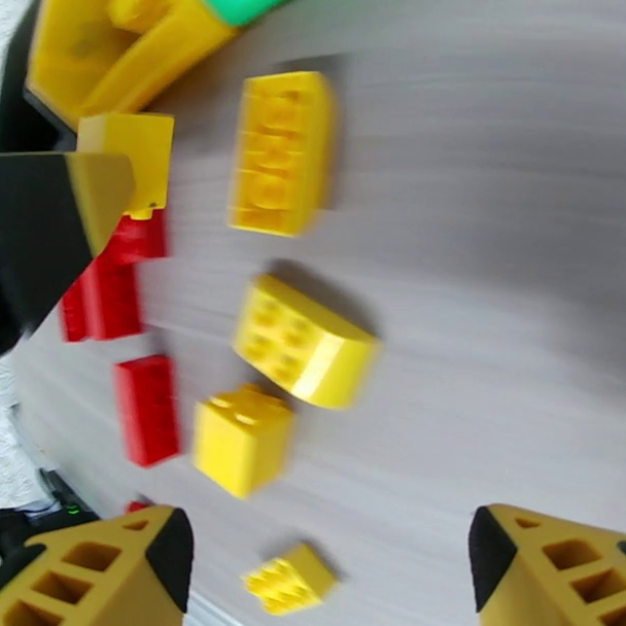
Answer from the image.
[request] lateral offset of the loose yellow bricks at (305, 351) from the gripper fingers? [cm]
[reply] Close to 1.5 cm to the left.
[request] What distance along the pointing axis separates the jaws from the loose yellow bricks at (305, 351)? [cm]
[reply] 8.2 cm ahead.
